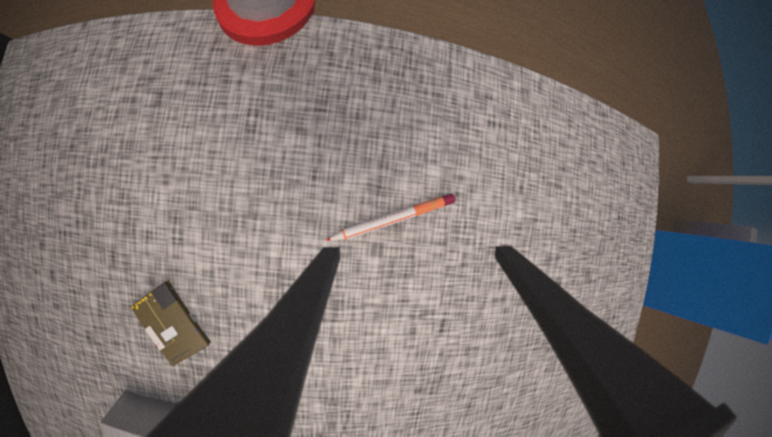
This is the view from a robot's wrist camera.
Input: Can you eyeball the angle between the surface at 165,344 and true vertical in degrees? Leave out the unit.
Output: 90
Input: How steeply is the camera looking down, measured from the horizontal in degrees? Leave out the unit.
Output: 75
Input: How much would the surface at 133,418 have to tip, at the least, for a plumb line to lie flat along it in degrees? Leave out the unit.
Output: 0
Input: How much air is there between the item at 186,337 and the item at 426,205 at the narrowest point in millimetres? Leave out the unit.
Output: 136
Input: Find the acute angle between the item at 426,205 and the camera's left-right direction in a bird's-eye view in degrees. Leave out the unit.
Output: 17
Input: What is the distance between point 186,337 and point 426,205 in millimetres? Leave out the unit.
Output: 235
